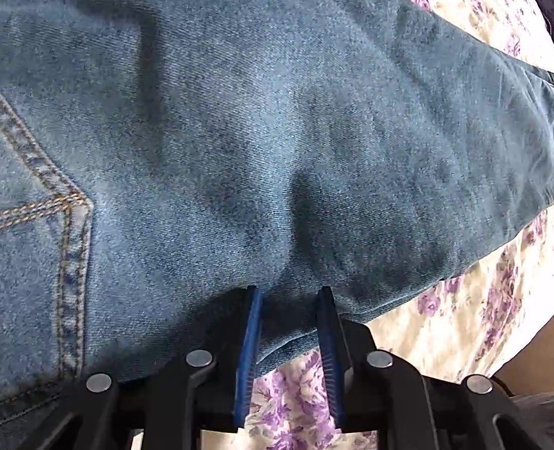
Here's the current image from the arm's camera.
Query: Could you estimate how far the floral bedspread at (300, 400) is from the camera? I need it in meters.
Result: About 0.131 meters from the camera.
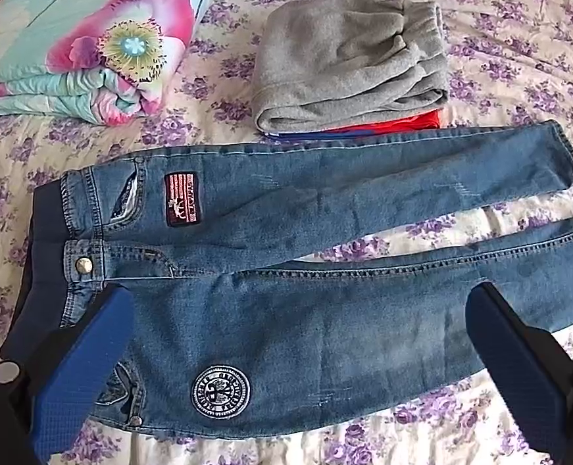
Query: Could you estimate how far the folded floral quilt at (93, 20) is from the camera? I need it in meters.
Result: About 0.450 meters from the camera.
